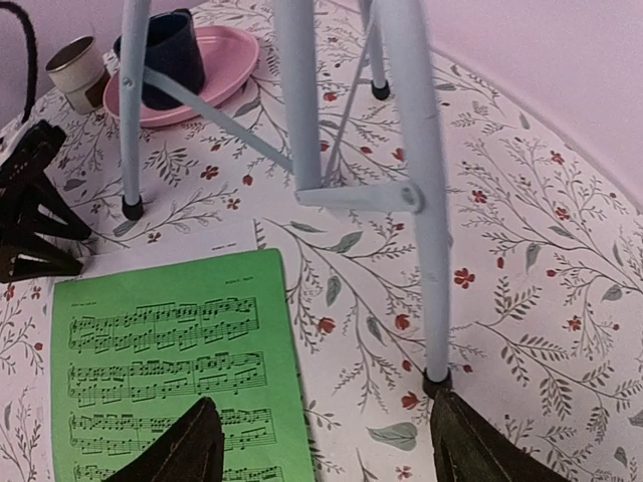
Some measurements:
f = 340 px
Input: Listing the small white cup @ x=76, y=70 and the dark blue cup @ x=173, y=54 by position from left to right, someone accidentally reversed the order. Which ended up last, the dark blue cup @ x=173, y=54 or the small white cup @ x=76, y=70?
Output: The small white cup
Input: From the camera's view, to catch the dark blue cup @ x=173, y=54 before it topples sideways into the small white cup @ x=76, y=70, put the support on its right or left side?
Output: Left
